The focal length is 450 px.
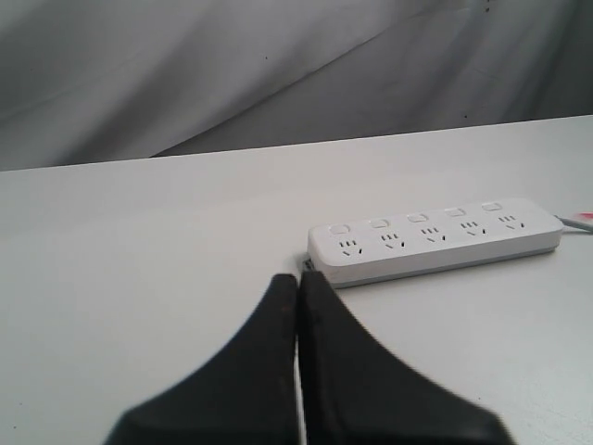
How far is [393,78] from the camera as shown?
3.622 ft

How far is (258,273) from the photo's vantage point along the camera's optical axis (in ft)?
1.49

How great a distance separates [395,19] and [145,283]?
2.783ft

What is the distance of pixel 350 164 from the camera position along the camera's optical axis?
66.6 centimetres

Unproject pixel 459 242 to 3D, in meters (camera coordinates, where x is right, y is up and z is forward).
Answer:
(0.152, -0.037, 0.424)

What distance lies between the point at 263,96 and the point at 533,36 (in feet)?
2.25

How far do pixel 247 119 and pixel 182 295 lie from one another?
25.66 inches

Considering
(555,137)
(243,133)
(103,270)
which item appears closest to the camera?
(103,270)

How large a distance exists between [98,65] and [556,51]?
1063mm

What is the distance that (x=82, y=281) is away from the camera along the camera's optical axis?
1.486ft

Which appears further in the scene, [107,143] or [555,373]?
[107,143]

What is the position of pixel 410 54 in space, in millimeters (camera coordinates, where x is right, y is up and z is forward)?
(275, 350, 1088)

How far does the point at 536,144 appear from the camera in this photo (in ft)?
2.35

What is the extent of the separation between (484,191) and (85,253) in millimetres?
480

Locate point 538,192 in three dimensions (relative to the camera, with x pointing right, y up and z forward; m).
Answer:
(0.308, 0.012, 0.582)

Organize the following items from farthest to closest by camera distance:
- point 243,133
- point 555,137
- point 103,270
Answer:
1. point 243,133
2. point 555,137
3. point 103,270

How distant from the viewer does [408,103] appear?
1153 millimetres

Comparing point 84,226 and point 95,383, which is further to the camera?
point 84,226

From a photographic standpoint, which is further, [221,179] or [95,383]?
[221,179]

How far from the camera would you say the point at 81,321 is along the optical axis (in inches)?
15.92

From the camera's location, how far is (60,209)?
57.6cm

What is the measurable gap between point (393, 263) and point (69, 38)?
0.72 metres

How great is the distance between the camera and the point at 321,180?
62.4cm
